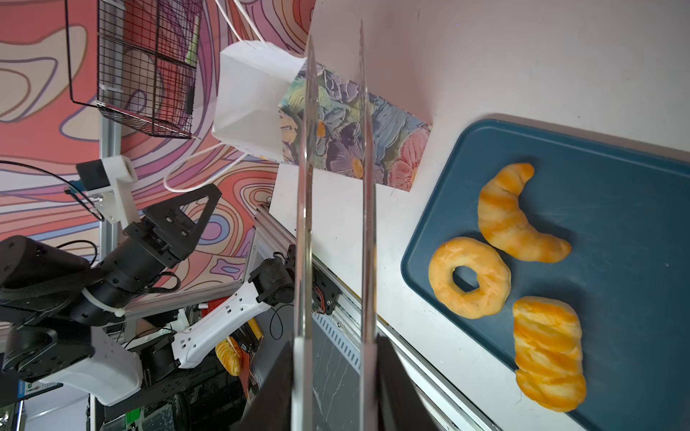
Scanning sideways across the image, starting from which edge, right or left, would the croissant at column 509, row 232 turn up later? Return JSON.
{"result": "left"}
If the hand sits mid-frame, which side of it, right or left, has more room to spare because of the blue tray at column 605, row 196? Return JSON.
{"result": "left"}
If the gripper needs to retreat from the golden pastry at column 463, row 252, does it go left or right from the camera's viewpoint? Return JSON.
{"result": "left"}
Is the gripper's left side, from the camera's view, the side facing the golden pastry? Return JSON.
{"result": "no"}
